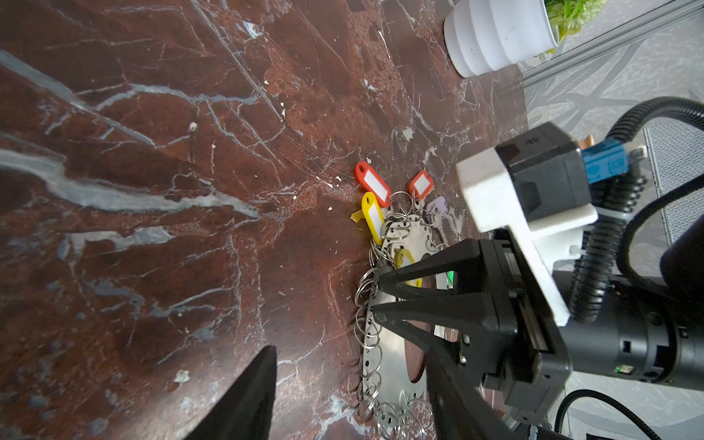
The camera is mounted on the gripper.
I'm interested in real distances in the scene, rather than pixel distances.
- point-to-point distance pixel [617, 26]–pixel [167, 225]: 0.962 m.
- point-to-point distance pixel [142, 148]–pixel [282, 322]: 0.116 m.
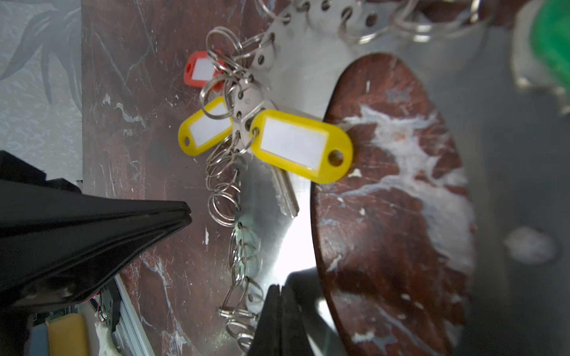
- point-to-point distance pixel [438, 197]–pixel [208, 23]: 0.157 m.
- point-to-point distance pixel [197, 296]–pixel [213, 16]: 0.189 m.
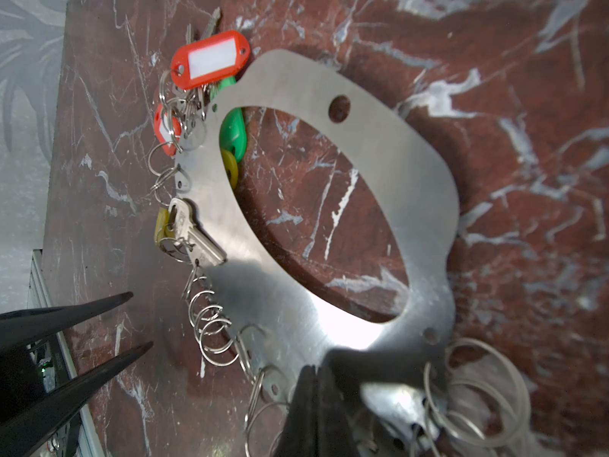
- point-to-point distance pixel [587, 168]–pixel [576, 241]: 0.016 m.
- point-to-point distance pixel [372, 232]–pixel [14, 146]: 0.688 m.
